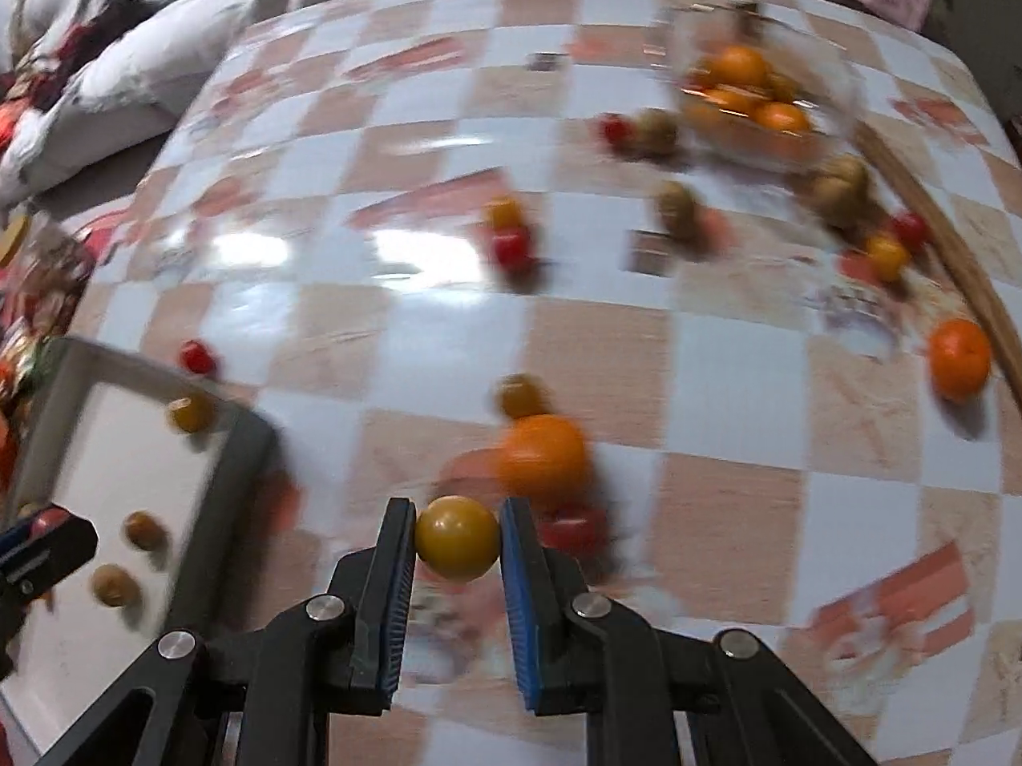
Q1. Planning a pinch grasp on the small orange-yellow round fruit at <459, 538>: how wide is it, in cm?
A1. ~2.1cm

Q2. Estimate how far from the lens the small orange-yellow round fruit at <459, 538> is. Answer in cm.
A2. ~10.6cm

